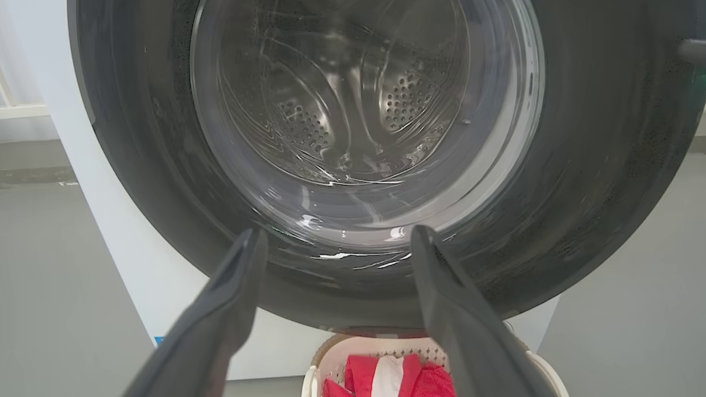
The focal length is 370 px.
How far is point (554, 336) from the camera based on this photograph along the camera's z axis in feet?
2.173

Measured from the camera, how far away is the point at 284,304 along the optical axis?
1.313 ft

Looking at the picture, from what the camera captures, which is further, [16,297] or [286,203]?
[16,297]

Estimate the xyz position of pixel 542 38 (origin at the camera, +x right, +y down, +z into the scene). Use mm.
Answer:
(163, -137, 307)

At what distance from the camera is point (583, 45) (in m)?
0.288

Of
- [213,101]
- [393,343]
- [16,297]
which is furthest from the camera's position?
[16,297]

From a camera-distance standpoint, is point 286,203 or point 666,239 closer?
point 286,203

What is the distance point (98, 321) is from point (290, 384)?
413 millimetres

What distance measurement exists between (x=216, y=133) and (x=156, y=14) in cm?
12.2

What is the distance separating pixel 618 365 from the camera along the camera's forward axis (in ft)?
2.009

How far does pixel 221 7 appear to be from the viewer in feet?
1.007

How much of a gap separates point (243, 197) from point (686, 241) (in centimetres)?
104.3

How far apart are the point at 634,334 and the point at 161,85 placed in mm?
836

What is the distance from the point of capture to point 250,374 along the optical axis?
1.882 ft

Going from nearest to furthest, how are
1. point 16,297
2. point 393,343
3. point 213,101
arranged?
point 213,101 < point 393,343 < point 16,297

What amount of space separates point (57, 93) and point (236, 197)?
190mm

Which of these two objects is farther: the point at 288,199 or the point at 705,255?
the point at 705,255

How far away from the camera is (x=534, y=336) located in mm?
570

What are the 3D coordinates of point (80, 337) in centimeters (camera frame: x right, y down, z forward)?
(-50.7, 26.1, 65.8)

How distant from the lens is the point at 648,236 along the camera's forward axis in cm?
89.6

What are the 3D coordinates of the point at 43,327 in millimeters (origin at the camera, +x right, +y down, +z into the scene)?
(-590, 249, 666)

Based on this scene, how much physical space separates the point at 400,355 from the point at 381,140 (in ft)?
1.011

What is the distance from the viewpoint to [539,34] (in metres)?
0.306
